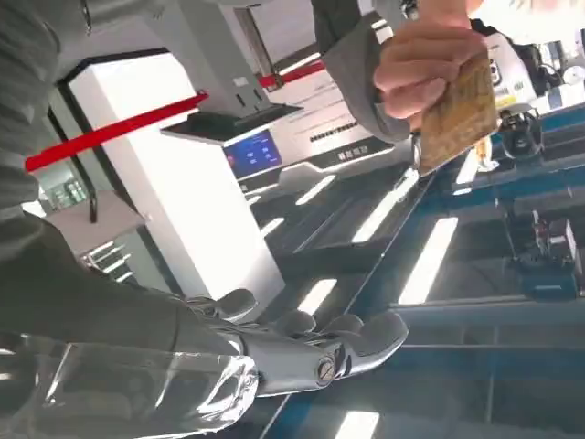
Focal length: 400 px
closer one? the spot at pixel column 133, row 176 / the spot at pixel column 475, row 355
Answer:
spot at pixel column 475, row 355
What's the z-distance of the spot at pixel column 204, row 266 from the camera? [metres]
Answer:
3.43
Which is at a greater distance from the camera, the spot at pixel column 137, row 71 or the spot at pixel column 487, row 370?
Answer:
spot at pixel column 137, row 71
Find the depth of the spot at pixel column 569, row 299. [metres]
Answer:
2.03
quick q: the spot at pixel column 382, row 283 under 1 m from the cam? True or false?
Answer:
false
